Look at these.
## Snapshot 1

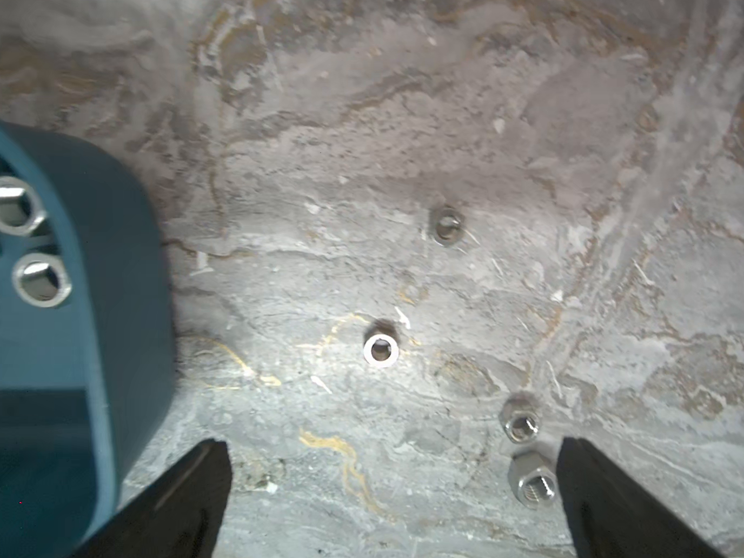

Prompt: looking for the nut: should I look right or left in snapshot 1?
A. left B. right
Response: B. right

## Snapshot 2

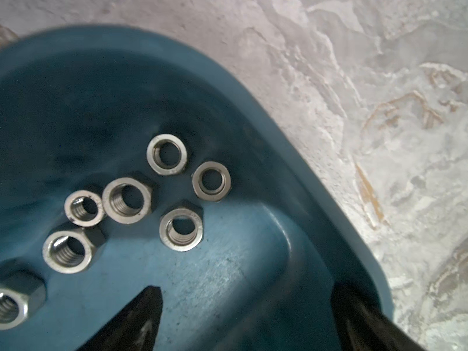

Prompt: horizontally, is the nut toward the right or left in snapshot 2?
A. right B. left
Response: B. left

